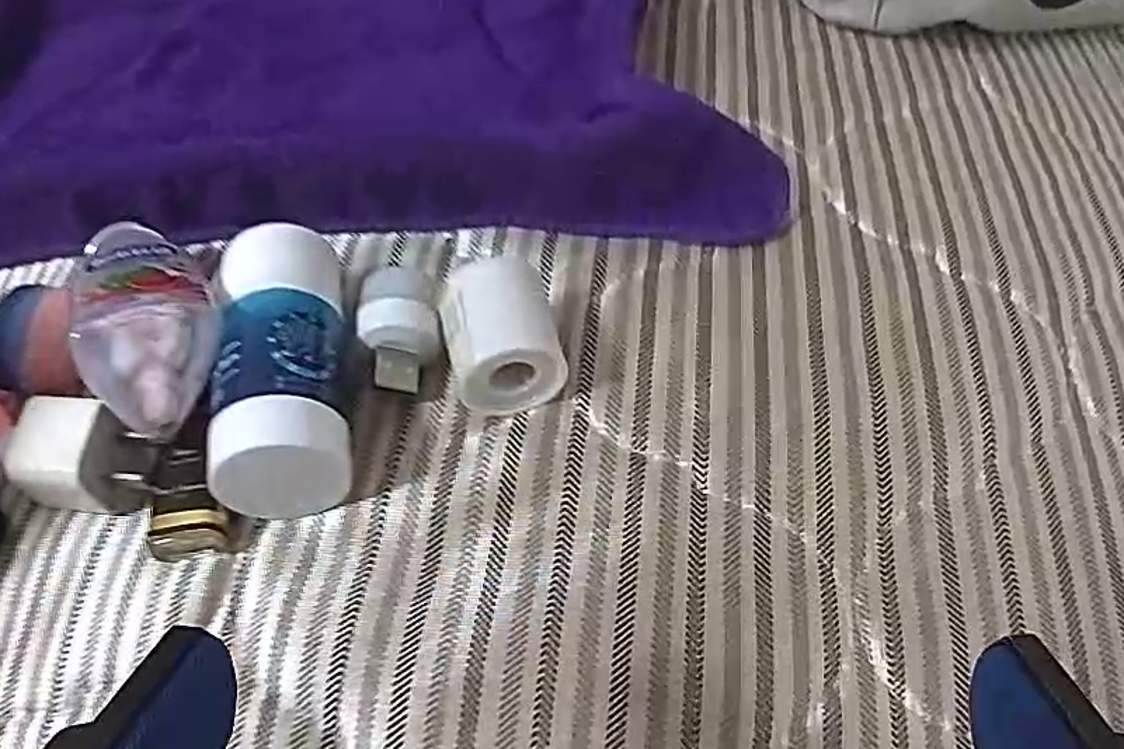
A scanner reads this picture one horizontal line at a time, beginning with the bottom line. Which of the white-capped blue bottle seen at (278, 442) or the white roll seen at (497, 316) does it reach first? the white-capped blue bottle
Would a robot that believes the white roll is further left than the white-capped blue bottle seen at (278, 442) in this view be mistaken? yes
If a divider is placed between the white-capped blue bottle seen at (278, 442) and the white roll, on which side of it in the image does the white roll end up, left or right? right
